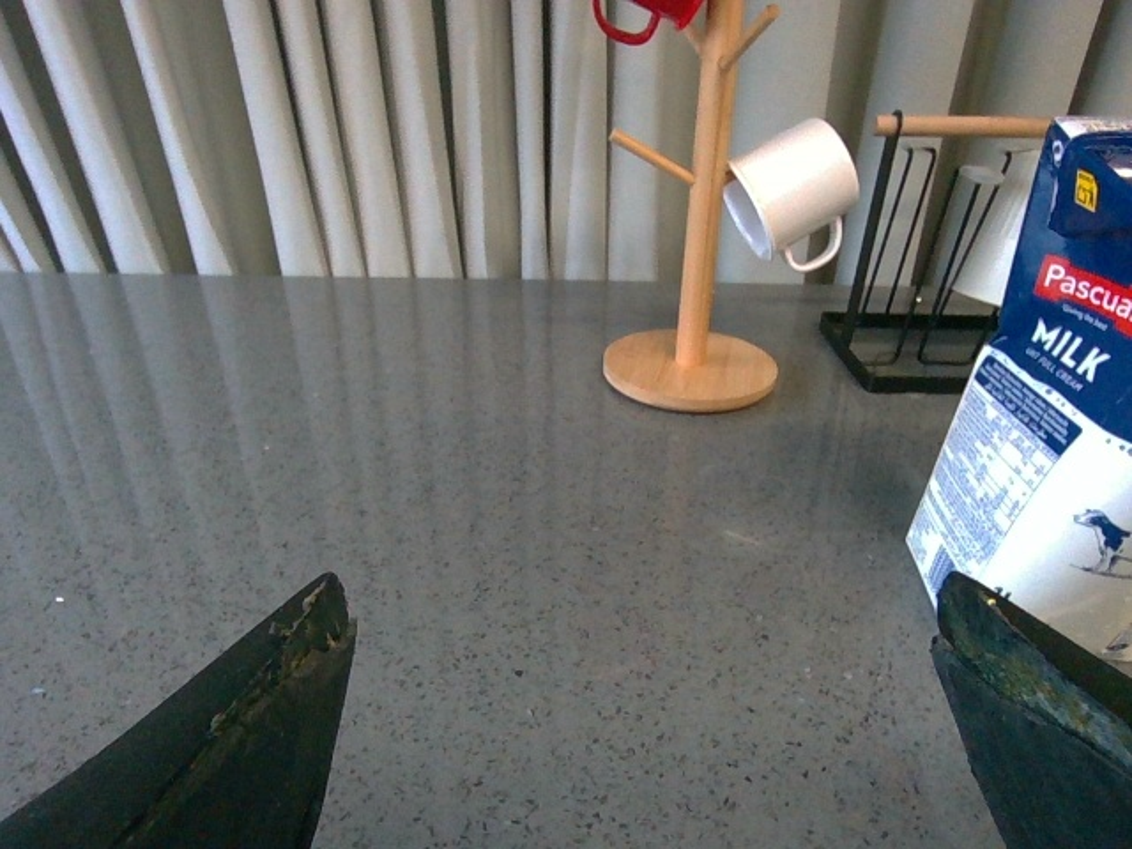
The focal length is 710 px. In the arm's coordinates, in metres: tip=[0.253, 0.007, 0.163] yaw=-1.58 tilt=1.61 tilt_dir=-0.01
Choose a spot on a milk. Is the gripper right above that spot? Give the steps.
Milk: pixel (1047, 425)
Spot straight below the gripper: below the image
Error right in the image ≈ 0.170 m
Error up in the image ≈ 0.151 m
Image right, in the arm's axes = (cos(yaw), sin(yaw)) = (cos(-1.58), sin(-1.58)) = (-0.009, -1.000)
Image up, in the arm's axes = (-sin(yaw), cos(yaw)) = (1.000, -0.009)
Move = error right × image right + error up × image up = 0.170 × (-0.009, -1.000) + 0.151 × (1.000, -0.009) = (0.149, -0.171) m
Goal = tip + move = (0.253, 0.007) + (0.149, -0.171) = (0.402, -0.164) m
Length of the move = √(0.149² + (-0.171)²) = 0.227 m
Lined up (within 0.02 m)? 0.227 ≥ 0.02, so no
